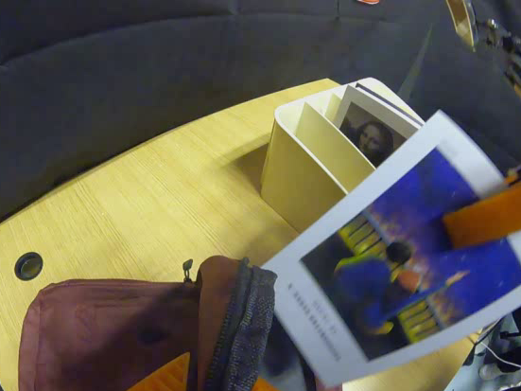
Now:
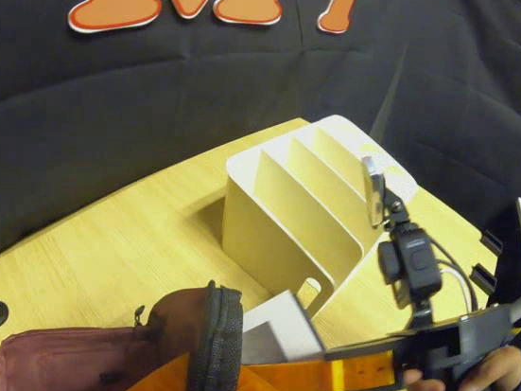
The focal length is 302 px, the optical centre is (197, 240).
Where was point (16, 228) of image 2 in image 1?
[51, 177]
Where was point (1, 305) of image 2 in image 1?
[34, 256]
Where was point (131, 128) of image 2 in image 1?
[174, 77]
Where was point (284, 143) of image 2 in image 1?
[324, 98]
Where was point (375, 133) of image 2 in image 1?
[403, 97]
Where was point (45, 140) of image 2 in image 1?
[90, 86]
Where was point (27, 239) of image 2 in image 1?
[61, 189]
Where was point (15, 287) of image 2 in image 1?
[49, 236]
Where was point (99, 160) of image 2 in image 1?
[140, 108]
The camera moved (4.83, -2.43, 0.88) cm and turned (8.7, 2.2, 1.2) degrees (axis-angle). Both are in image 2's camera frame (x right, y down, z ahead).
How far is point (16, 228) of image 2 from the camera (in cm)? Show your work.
Same point in image 1: (51, 177)
Lens distortion: too large to triangulate
Estimated depth ≈ 48.9 cm
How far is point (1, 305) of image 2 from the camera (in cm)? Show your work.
Same point in image 1: (34, 256)
Lens distortion: too large to triangulate
Estimated depth ≈ 44.9 cm
